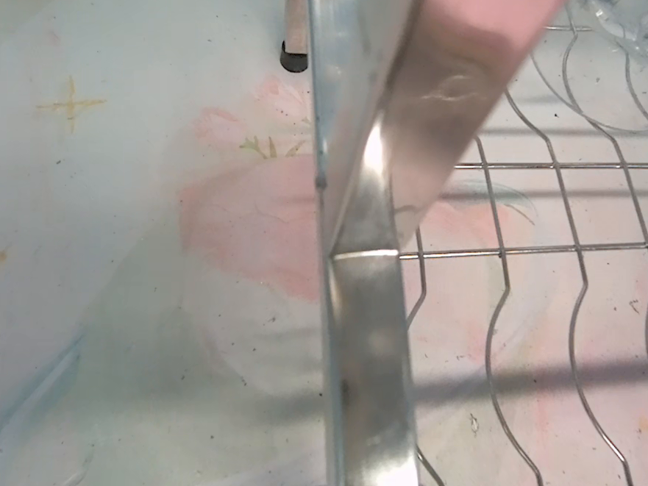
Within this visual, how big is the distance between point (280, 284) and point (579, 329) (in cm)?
14.5

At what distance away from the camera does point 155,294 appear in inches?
8.85

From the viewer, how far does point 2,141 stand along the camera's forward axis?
0.243m

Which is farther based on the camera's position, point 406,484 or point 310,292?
point 310,292

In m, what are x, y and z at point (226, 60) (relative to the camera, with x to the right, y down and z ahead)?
(-0.052, -0.092, 0.271)

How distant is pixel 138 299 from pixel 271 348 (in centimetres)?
6.0

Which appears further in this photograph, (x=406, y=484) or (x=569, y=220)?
(x=569, y=220)

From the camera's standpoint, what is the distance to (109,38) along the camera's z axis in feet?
0.881

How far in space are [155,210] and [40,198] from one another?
5.0cm

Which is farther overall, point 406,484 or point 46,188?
point 46,188

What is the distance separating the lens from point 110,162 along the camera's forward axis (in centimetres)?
24.4

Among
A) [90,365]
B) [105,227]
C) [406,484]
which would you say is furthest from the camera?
[105,227]

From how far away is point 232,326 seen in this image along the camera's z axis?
22.3 centimetres

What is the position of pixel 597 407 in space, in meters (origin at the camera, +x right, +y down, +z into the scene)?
(0.127, 0.071, 0.222)

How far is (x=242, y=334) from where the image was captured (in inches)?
8.74

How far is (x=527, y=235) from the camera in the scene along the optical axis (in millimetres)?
244

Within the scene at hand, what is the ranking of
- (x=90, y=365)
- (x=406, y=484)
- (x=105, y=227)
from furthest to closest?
1. (x=105, y=227)
2. (x=90, y=365)
3. (x=406, y=484)

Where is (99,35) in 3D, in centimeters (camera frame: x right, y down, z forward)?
(-11.7, -10.2, 26.8)

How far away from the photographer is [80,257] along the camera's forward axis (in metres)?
0.227

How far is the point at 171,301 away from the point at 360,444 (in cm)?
17.1

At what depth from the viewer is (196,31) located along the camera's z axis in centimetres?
27.5

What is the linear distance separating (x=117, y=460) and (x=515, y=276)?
7.40 inches
